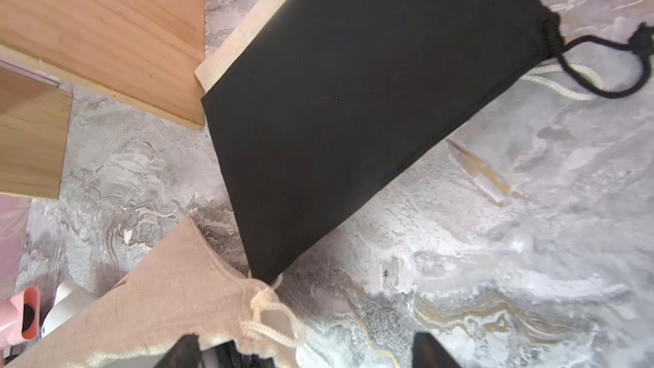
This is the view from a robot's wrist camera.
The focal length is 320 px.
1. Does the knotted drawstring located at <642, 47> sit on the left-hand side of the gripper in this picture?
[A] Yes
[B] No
[B] No
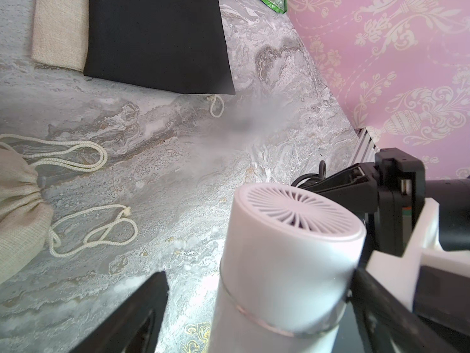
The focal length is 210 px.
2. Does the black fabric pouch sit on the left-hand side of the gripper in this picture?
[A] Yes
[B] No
[A] Yes
